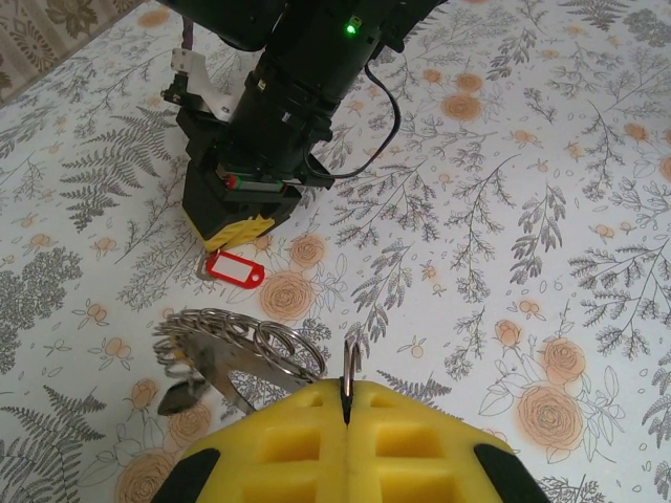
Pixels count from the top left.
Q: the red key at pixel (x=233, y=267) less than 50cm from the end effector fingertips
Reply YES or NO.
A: YES
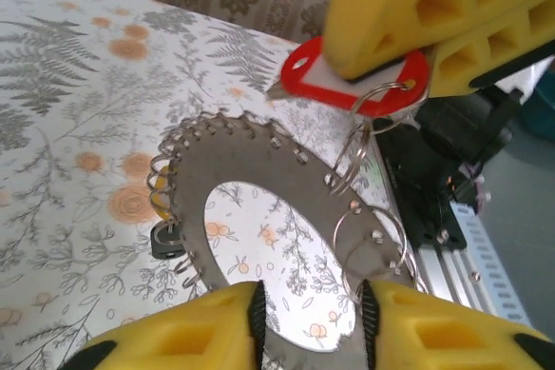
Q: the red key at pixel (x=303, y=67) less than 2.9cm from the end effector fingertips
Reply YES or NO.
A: NO
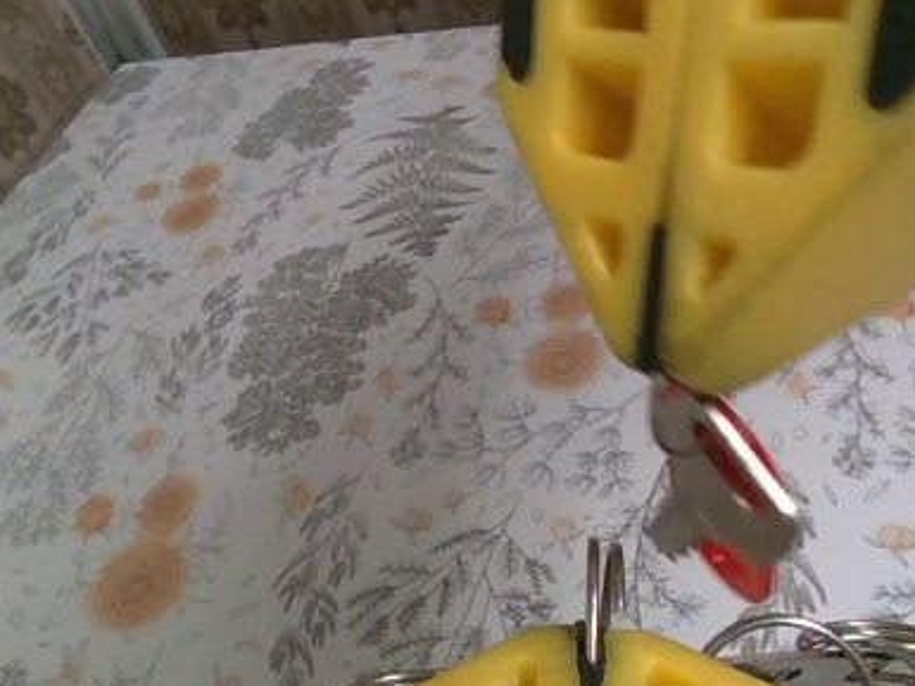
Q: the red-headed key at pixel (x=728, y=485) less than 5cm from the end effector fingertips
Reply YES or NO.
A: YES
